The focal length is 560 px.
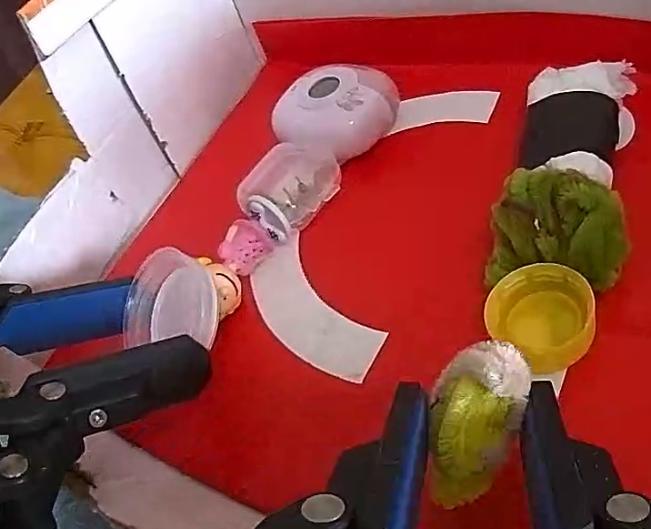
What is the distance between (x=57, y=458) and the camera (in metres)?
0.112

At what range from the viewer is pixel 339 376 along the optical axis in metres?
0.165

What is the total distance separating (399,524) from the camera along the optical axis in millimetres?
76

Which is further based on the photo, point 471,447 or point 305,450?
point 305,450

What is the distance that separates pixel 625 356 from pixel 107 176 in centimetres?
21.6

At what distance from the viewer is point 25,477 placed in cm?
9.6

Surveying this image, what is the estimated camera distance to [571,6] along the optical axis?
191 millimetres

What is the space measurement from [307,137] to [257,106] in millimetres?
75

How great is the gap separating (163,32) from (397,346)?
0.182 meters

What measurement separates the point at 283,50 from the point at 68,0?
0.406 feet

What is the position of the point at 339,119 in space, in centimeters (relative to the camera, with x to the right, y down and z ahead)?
(0.4, -5.5, 21.0)

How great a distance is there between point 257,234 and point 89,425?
9.4cm

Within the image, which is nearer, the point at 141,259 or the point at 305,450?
the point at 305,450

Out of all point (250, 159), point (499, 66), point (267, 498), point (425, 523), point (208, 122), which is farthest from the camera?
point (208, 122)

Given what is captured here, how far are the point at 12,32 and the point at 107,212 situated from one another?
118.8 centimetres

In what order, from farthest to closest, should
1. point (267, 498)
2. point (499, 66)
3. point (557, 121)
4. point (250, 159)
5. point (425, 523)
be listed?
point (250, 159), point (499, 66), point (557, 121), point (267, 498), point (425, 523)

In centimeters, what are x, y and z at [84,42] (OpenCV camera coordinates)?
(-10.7, -9.0, 20.9)

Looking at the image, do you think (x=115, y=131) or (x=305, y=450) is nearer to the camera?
(x=305, y=450)

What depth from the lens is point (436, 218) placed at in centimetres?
19.2

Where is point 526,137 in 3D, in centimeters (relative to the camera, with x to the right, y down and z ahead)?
(6.8, -4.4, 18.1)

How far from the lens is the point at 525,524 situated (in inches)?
4.60

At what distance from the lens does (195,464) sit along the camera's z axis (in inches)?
6.36

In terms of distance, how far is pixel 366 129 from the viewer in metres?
0.213
